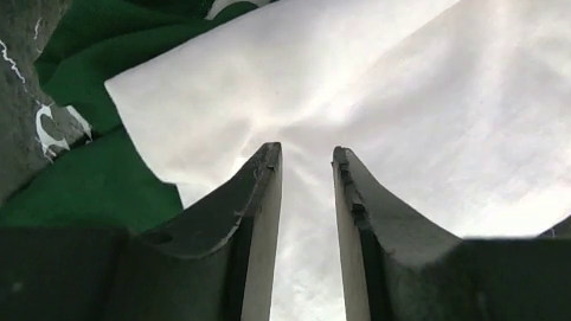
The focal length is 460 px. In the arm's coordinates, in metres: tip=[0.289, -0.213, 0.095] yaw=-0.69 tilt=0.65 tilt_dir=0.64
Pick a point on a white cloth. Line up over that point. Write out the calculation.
White cloth: at (479, 64)
Spot straight below the gripper: (290, 123)
Offset right in the picture ≈ 0.089 m
Offset up in the picture ≈ 0.020 m
Picture right, in the arm's axes = (cos(yaw), sin(yaw)) = (cos(-0.69), sin(-0.69)) = (0.771, -0.637)
Picture up, in the arm's axes = (-sin(yaw), cos(yaw)) = (0.637, 0.771)
Move = offset right × picture right + offset up × picture up = 0.089 × (0.771, -0.637) + 0.020 × (0.637, 0.771) = (0.081, -0.041) m
New position = tip + move = (0.289, -0.213) + (0.081, -0.041) = (0.370, -0.254) m
Length of the move = √(0.081² + (-0.041)²) = 0.091 m
Lined up before moving (within 0.02 m)? 0.091 ≥ 0.02, so no
